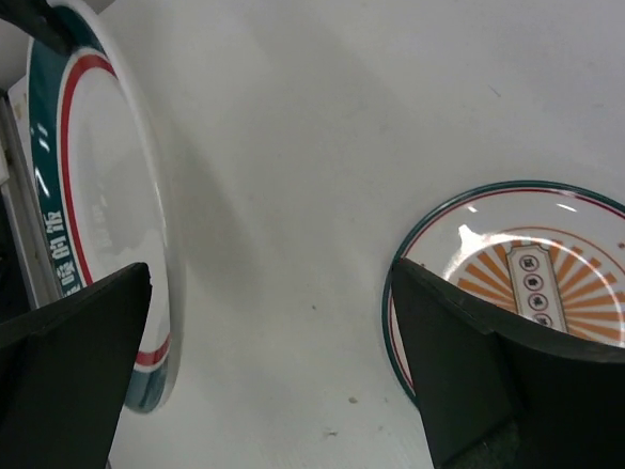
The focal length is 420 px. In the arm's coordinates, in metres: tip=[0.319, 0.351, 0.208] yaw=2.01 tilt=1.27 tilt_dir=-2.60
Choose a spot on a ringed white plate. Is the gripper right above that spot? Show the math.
Ringed white plate: pixel (535, 247)
Going straight down, the gripper lands at: (358, 327)
Offset right in the picture: about 0.122 m
Offset up in the picture: about 0.043 m
Picture right, in the arm's axes = (cos(yaw), sin(yaw)) = (cos(2.01), sin(2.01)) = (-0.425, 0.905)
Picture up, in the arm's axes = (-sin(yaw), cos(yaw)) = (-0.905, -0.425)
Move = offset right * picture right + offset up * picture up = 0.122 * (-0.425, 0.905) + 0.043 * (-0.905, -0.425) = (-0.091, 0.092) m
Goal = tip + move = (0.319, 0.351) + (-0.091, 0.092) = (0.228, 0.443) m
Distance to move = sqrt((-0.091)^2 + 0.092^2) = 0.129 m
Lined up (within 0.02 m)? 0.129 >= 0.02, so no
